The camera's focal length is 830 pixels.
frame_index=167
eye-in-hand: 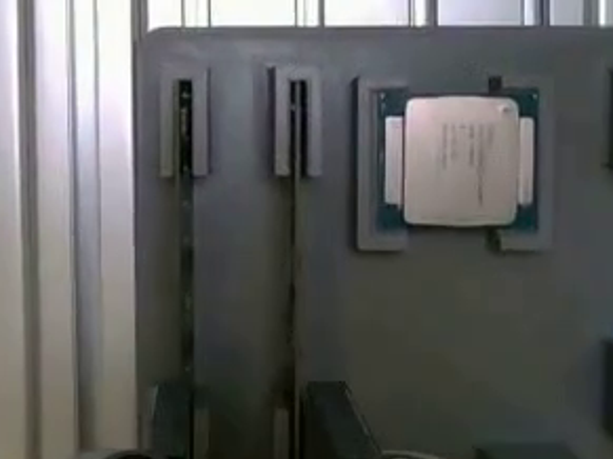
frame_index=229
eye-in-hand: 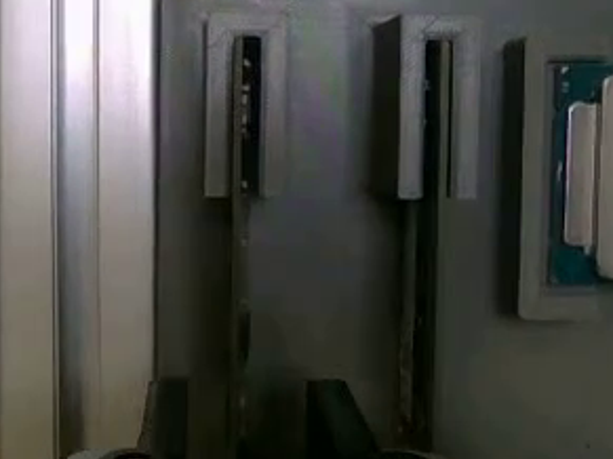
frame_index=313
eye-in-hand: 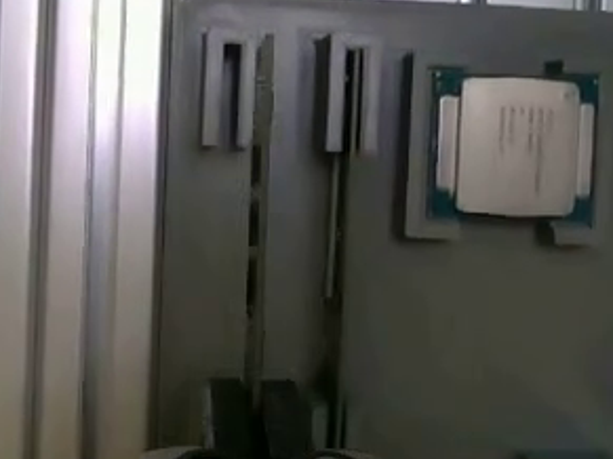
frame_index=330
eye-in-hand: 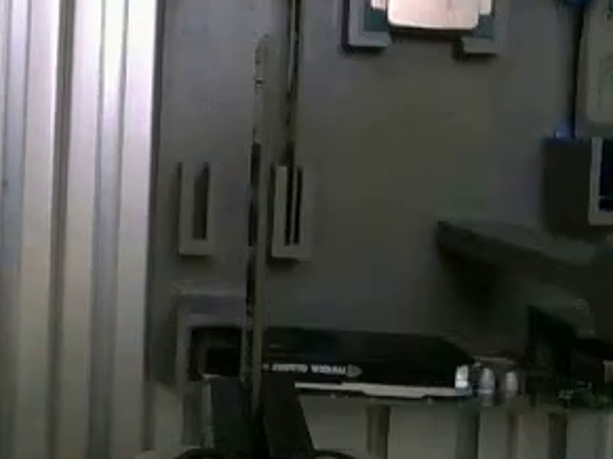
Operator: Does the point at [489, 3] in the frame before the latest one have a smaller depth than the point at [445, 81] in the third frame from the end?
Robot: no
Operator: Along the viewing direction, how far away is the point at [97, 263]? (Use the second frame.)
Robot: approximately 18.6 centimeters
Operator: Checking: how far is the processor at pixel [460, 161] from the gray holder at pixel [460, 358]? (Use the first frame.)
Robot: approximately 7.0 centimeters
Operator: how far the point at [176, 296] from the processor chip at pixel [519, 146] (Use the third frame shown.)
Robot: approximately 11.6 centimeters
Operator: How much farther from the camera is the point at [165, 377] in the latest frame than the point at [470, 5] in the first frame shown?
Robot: 5.3 centimeters
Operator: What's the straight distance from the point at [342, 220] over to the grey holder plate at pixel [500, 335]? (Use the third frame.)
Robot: approximately 6.4 centimeters
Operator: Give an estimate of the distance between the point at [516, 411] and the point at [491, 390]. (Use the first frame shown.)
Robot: approximately 1.2 centimeters
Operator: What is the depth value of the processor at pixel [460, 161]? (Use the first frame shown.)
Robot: approximately 27.9 centimeters
